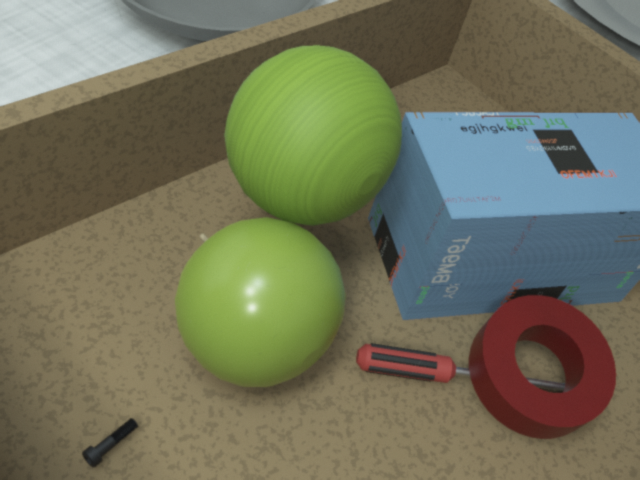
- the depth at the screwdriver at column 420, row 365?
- Roughly 32.4 cm from the viewpoint.
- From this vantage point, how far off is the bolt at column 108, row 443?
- About 28.0 cm.
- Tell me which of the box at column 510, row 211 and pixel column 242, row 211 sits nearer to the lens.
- The box at column 510, row 211.
